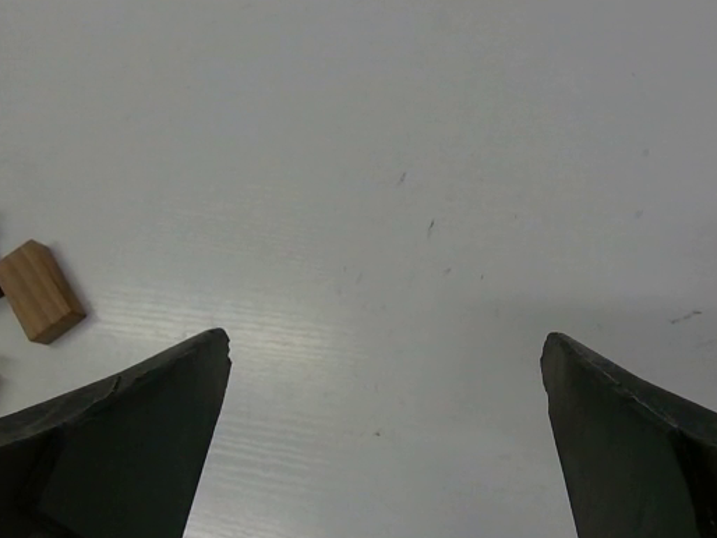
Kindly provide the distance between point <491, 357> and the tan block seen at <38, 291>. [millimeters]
It comes to 269 mm.

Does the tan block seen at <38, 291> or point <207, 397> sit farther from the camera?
The tan block seen at <38, 291> sits farther back.

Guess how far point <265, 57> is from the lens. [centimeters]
About 38 cm from the camera.

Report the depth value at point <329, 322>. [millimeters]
Looks like 317 mm.

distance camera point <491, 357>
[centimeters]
The camera is 29 cm from point <491, 357>.

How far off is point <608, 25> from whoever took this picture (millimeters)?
Close to 339 mm.

